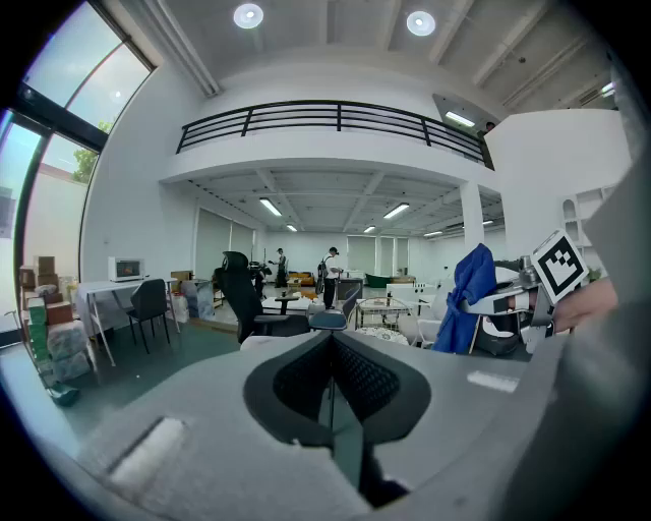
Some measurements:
[request] What's the as-the-crow-flies distance from the spot at pixel column 373, row 256 to the spot at pixel column 379, row 151 (m)? Just the number.
[reply] 4.04
[request] Between the spot at pixel column 412, row 129 and the spot at pixel column 330, row 241, which is nearer the lens?
[reply] spot at pixel column 412, row 129
[request] quick q: the spot at pixel column 254, row 310 farther from cam than the spot at pixel column 373, row 256? Write 1 for yes and 0 for no.
[reply] 0
